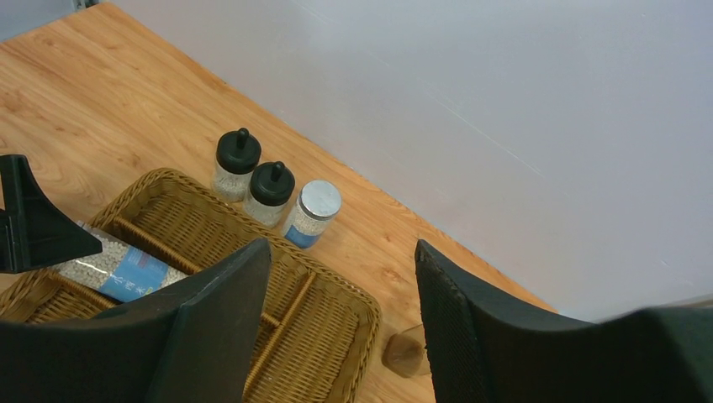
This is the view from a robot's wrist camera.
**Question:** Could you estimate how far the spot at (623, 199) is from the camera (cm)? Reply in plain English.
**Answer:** I'd say 52.0 centimeters.

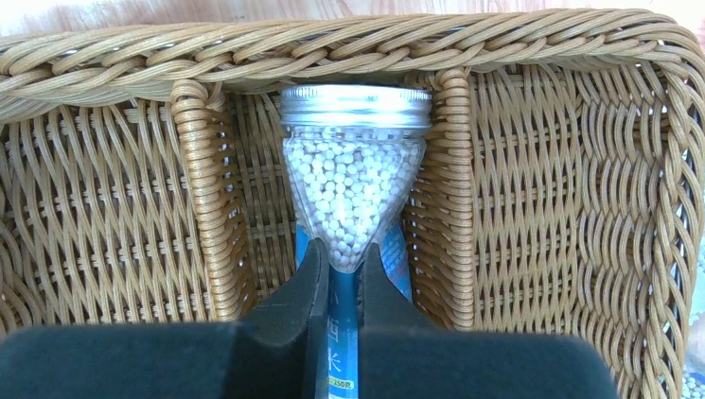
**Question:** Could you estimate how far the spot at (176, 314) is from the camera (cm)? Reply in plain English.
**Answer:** I'd say 18.9 centimeters.

